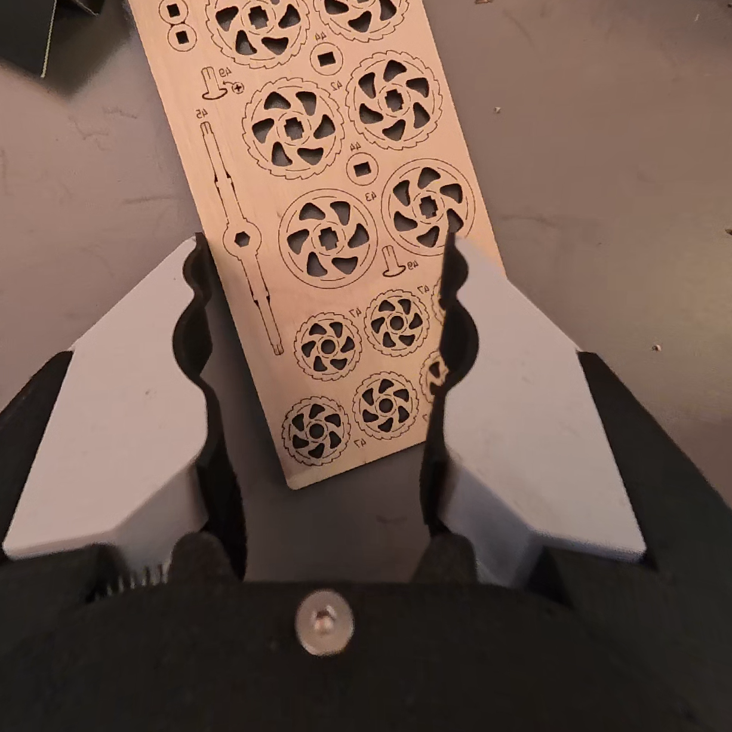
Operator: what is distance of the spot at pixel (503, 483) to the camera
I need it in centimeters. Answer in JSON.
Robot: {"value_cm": 7.2}
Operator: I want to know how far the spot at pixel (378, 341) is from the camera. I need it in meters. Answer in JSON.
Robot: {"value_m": 0.157}
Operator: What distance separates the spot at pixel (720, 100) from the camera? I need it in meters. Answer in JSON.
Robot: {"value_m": 0.174}
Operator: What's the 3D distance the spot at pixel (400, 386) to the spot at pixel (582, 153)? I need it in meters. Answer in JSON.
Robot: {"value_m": 0.104}
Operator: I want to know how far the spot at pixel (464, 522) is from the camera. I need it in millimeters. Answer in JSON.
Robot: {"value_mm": 76}
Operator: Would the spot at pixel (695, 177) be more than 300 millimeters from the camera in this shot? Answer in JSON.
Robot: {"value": false}
